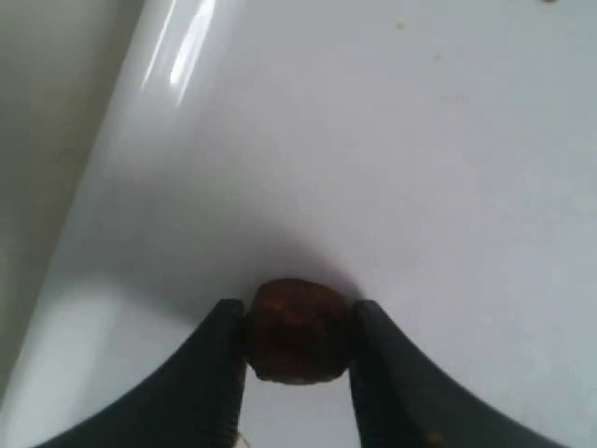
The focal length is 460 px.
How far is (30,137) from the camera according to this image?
13.4 cm

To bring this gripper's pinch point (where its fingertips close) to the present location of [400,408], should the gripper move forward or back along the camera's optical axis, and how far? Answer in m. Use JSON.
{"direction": "back", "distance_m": 0.047}

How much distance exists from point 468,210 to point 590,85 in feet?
0.130

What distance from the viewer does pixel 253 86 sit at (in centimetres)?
12.0

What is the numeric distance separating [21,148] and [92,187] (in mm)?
30

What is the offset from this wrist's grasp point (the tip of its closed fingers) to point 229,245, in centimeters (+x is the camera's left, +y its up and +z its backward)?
(1.8, 2.1, -0.8)

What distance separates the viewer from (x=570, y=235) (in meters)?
0.114

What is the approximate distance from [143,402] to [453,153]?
0.289 feet

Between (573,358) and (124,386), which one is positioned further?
(124,386)

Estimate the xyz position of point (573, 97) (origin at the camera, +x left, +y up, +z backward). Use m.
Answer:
(-0.065, 0.025, -0.109)

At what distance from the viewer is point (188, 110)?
0.403ft

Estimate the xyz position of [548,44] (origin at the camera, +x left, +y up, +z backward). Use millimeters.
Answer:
(-59, 38, -108)

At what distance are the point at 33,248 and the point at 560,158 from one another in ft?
0.483

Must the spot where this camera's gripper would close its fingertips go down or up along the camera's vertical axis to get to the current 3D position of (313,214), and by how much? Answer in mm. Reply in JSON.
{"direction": "up", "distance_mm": 30}

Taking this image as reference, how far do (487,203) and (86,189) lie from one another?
0.104 m

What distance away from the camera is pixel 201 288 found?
5.16 inches

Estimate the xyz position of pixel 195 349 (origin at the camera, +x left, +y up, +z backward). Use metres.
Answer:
(0.020, -0.028, -0.089)

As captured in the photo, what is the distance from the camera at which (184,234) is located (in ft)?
0.424

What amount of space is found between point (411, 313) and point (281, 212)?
0.044 metres

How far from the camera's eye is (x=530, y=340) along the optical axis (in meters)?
0.120

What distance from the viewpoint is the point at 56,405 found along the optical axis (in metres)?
0.143

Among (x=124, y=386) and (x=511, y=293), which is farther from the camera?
(x=124, y=386)

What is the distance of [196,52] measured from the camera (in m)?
0.119

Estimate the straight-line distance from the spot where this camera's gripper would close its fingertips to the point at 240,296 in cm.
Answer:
1.9
